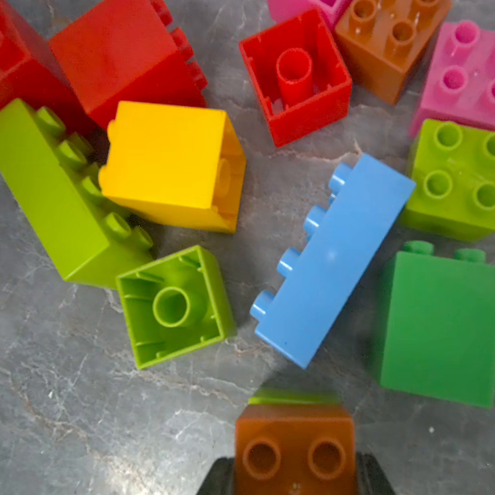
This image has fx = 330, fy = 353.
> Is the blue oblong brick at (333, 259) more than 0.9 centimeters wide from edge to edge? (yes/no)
Yes.
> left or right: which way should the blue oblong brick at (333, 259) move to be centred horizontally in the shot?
Left.
